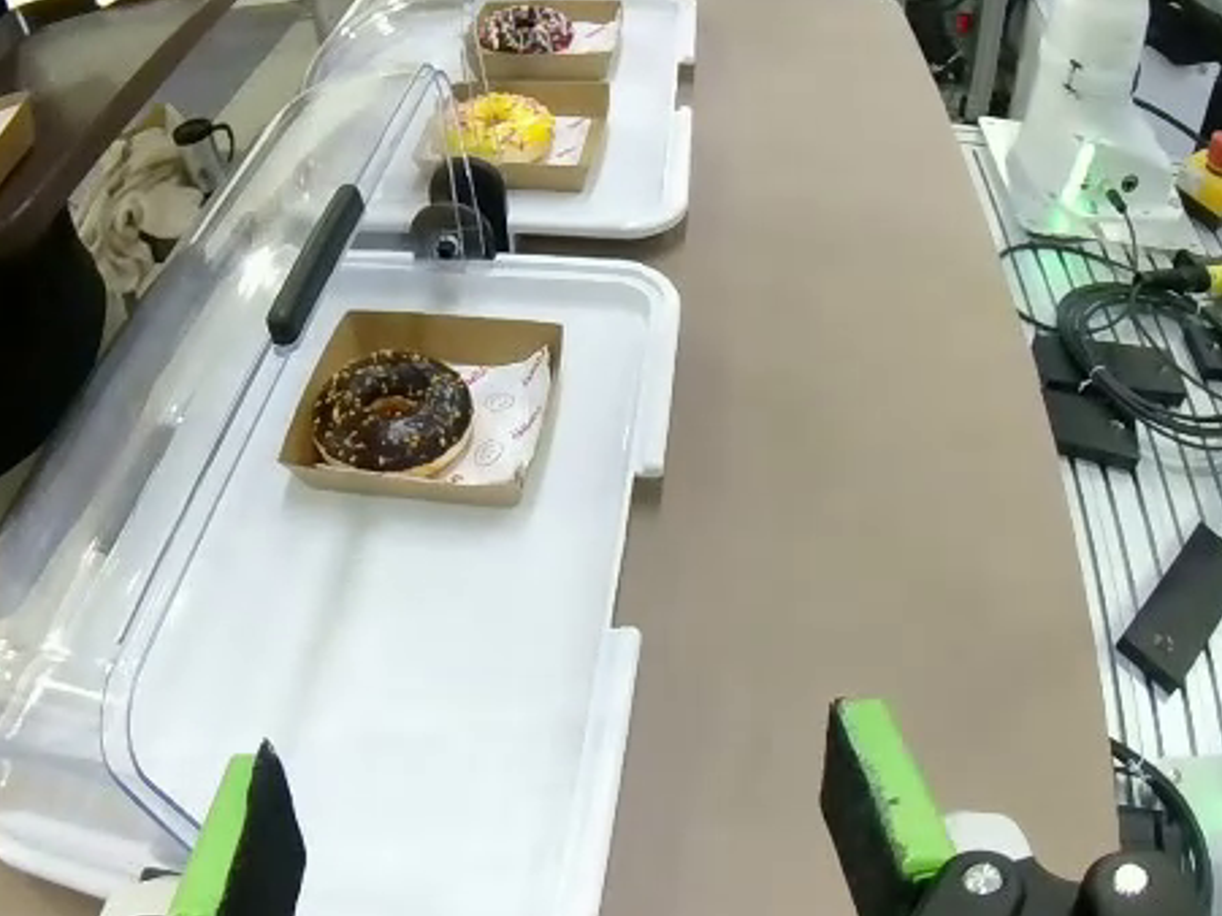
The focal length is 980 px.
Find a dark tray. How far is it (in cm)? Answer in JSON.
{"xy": [63, 50], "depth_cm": 65.8}
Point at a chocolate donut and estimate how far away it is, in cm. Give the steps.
Position in the image: (399, 410)
Edges: (314, 403), (470, 420)
Apparent span = sqrt((470 - 314)^2 + (420 - 403)^2) = 157 px
True span ≈ 9.2 cm
Depth = focal length * true span / apparent span = 980 * 9.2 / 157 = 57.4 cm
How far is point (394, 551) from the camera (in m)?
0.53
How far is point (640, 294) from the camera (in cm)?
62.0
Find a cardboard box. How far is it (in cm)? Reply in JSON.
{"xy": [459, 340], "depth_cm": 60.7}
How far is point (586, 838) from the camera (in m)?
0.40
